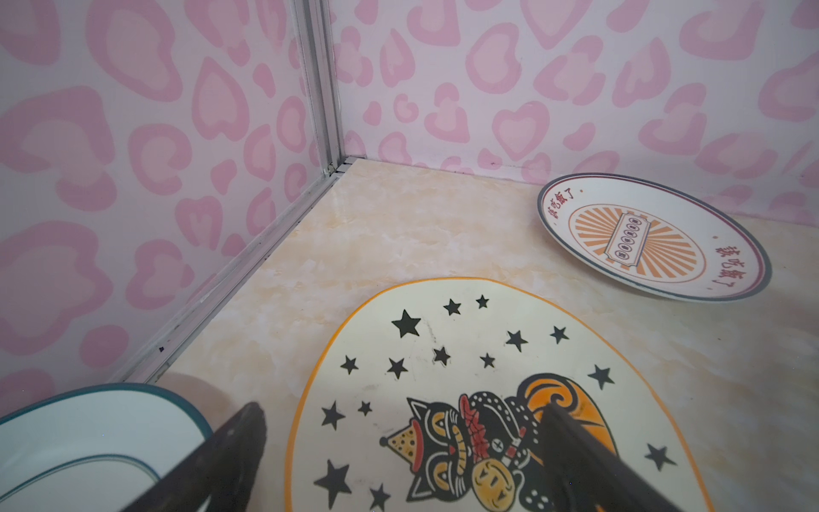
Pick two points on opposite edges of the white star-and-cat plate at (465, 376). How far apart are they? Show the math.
Physical size ~ 22.1 cm
Opposite edges: (302, 394), (657, 394)
Apparent size = 657 - 302 = 355 px
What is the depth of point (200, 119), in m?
0.289
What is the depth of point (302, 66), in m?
0.411
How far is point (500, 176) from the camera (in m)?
0.444
